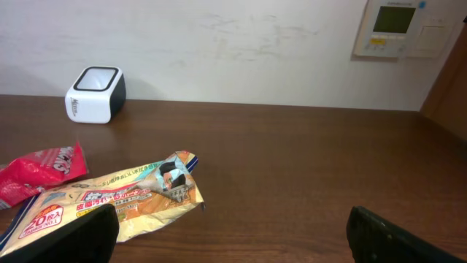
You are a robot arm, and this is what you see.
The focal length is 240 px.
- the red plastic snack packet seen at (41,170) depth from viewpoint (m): 0.291
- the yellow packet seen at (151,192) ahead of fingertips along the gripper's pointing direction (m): 0.140
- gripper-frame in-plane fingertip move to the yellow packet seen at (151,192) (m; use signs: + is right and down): -0.090, 0.102
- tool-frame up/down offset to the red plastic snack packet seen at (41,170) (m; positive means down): 0.095
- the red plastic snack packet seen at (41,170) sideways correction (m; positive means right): -0.237
